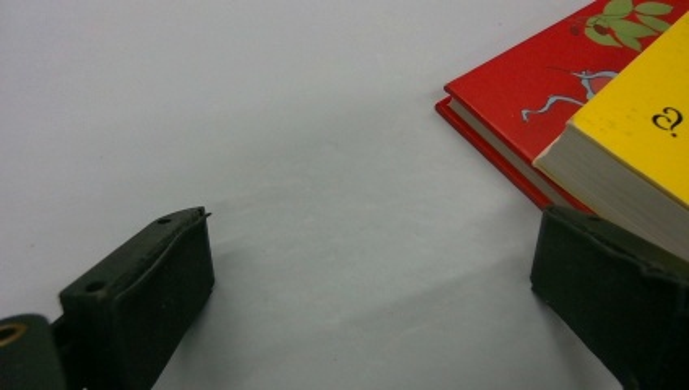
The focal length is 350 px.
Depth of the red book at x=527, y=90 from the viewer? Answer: 0.115m.
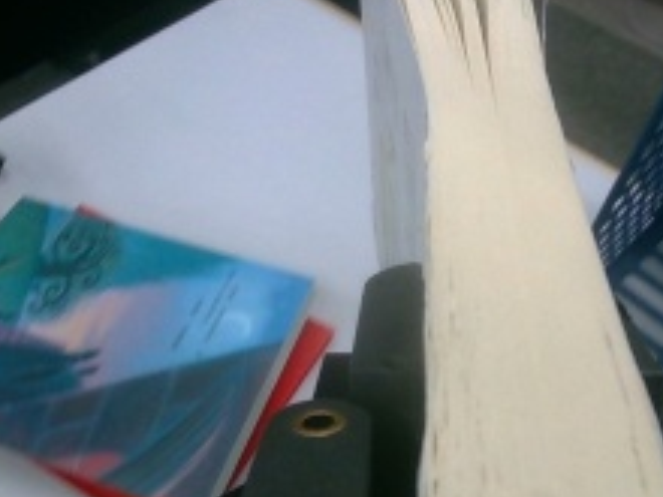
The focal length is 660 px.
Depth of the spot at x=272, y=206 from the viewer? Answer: 0.561m.
